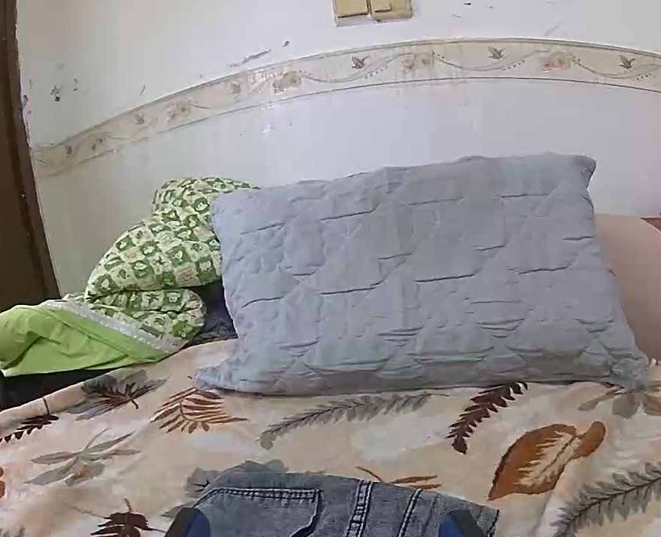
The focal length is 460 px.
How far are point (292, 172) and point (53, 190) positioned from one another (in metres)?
0.801

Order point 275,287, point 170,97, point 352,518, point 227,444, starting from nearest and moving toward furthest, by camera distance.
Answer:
1. point 352,518
2. point 227,444
3. point 275,287
4. point 170,97

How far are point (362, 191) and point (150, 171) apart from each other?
0.714m

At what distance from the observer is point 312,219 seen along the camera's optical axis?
28.34 inches

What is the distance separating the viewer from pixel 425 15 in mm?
902

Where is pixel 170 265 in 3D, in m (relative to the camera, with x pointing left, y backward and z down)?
(0.289, -0.805, -0.014)

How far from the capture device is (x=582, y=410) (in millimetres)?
501

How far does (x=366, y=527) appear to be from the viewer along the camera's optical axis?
29.2 centimetres

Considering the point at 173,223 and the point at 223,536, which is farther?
the point at 173,223

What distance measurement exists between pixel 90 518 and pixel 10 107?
1.288 metres

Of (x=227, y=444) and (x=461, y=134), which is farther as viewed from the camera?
(x=461, y=134)

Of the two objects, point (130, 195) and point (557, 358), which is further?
point (130, 195)

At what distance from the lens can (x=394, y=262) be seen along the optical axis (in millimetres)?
650

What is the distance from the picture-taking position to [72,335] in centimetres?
70.8

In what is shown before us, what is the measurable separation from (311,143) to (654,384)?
0.841 metres

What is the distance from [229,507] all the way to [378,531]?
130 millimetres

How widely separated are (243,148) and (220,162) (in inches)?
2.75

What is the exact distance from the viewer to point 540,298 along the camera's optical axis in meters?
0.569

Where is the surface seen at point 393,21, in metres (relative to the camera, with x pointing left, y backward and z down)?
(-0.139, -0.925, -0.572)

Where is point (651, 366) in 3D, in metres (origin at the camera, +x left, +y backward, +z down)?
(-0.512, -0.587, 0.118)

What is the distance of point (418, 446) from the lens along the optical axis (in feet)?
1.558

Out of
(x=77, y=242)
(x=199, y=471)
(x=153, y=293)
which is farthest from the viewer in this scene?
(x=77, y=242)

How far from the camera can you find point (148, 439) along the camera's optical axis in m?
0.534
